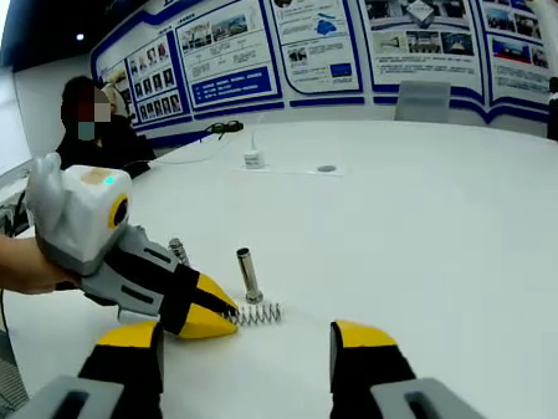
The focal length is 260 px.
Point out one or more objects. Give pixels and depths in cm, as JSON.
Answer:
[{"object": "seated person", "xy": [126, 148], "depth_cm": 73.0}]

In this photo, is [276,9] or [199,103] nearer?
[276,9]

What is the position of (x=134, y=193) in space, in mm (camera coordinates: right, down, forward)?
(-366, -40, 593)

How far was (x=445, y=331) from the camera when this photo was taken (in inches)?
6.65

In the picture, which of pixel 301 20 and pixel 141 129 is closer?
pixel 301 20

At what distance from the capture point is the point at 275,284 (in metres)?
0.260

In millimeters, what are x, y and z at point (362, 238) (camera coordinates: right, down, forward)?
(102, 35, 307)

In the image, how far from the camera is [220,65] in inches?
93.24

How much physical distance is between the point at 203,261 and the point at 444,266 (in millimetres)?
281

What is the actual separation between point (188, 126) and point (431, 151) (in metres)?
3.012

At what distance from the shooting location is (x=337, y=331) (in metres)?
0.090

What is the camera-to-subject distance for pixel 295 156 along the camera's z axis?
2.144ft

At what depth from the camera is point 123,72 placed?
3028 mm

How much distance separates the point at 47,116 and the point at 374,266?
5.104 meters

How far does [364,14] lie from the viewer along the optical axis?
5.121 feet

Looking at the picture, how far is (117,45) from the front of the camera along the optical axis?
9.229 ft

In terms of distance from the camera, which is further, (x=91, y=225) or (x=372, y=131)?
(x=372, y=131)

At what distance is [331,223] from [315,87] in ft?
6.814
